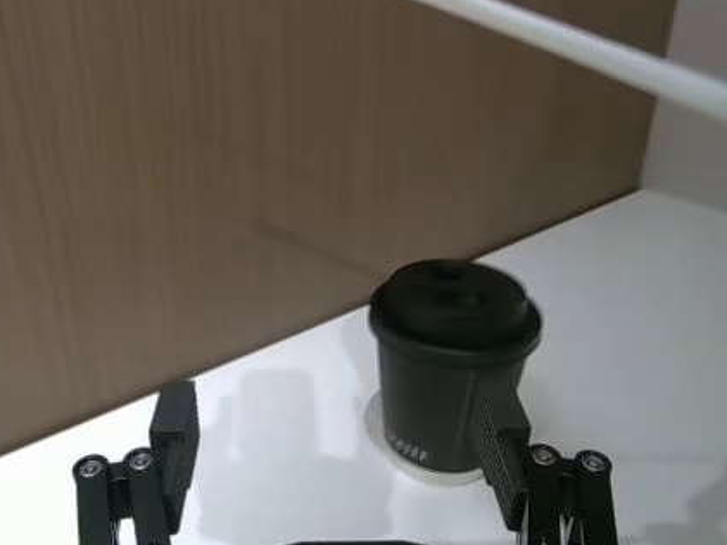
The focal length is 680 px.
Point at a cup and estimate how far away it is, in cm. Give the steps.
Position in the image: (453, 388)
Opposite edges: (455, 261), (455, 473)
Apparent span = 473 − 261 = 212 px
Actual span ≈ 10.9 cm
Depth = focal length × actual span / apparent span = 680 × 10.9 / 212 = 35.0 cm
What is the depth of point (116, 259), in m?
0.386
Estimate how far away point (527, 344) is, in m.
0.312
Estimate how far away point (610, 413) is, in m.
0.384
